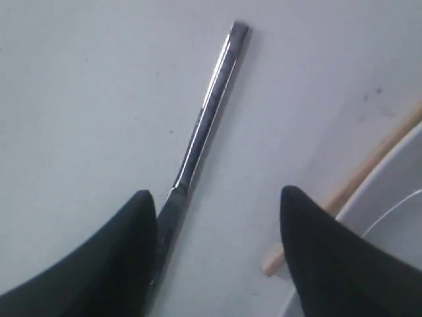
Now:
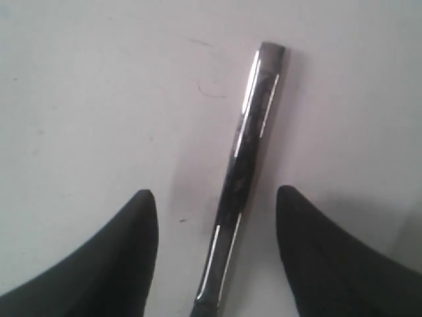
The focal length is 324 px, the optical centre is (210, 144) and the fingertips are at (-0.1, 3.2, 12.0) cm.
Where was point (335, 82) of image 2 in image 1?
[279, 58]
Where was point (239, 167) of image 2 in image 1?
[206, 114]
